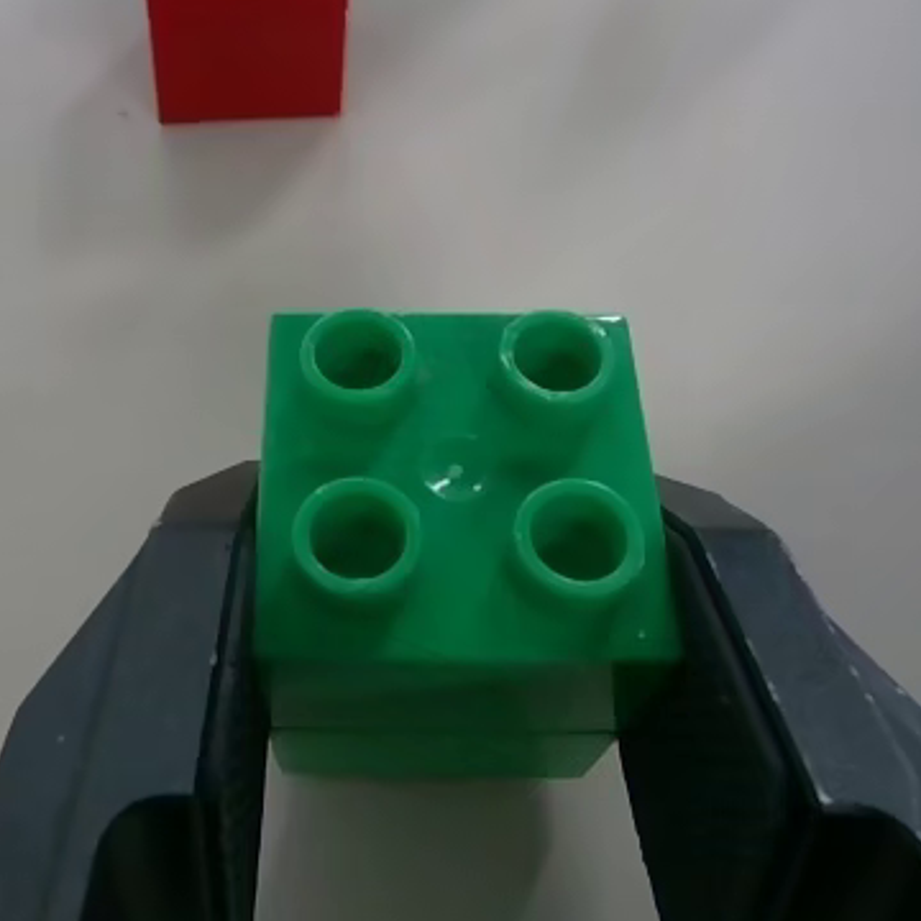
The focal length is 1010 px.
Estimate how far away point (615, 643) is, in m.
0.07
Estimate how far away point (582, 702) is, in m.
0.08
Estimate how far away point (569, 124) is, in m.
0.16
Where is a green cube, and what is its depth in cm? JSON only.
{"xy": [469, 620], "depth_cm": 7.0}
